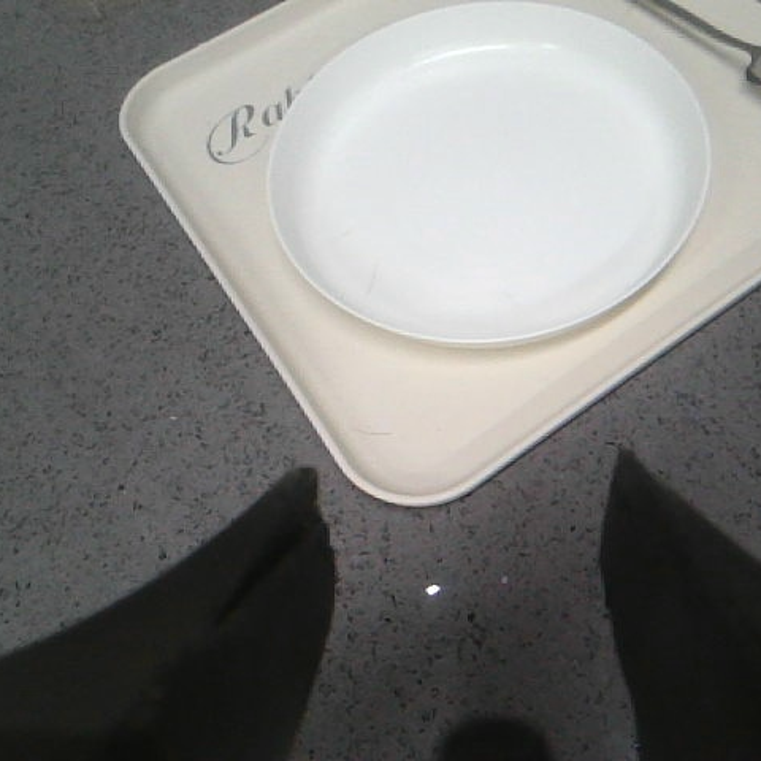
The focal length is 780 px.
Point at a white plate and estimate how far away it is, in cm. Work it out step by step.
Position in the image: (489, 170)
Endpoints: (270, 173), (707, 173)
Size in pixels = 707 - 270 = 437 px
True size ≈ 18.1 cm
Depth = focal length × true size / size in pixels = 780 × 18.1 / 437 = 32.3 cm
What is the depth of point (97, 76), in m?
0.403
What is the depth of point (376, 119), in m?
0.361
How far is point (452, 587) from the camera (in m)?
0.258
